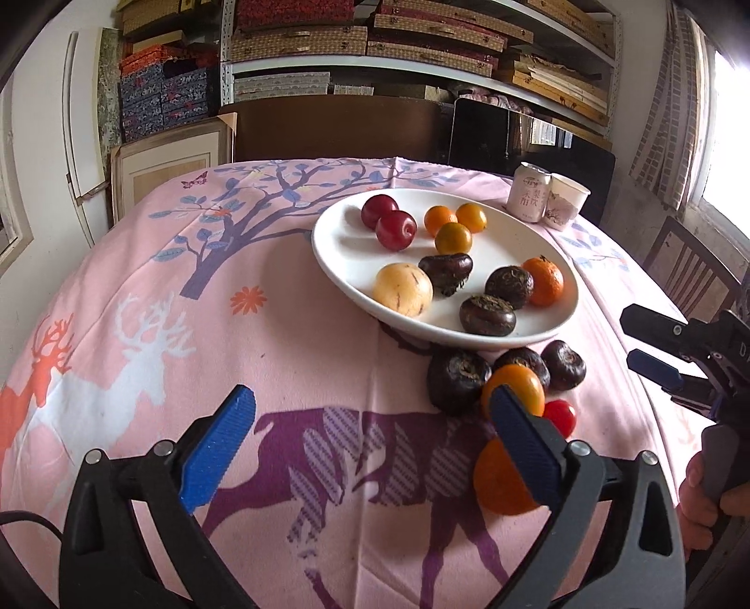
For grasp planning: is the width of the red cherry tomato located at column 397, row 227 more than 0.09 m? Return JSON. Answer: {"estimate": false}
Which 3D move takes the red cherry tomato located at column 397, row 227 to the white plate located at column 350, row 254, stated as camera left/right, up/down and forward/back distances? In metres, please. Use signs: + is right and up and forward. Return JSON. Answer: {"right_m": -0.043, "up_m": -0.026, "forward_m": 0.001}
